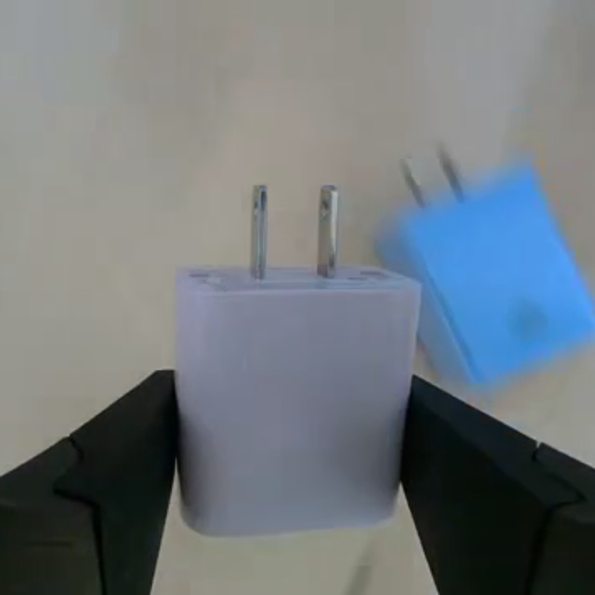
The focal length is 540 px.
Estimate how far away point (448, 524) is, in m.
0.081
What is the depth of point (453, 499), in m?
0.080
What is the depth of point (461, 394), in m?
0.177
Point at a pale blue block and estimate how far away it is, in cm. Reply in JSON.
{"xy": [509, 314], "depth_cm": 15.4}
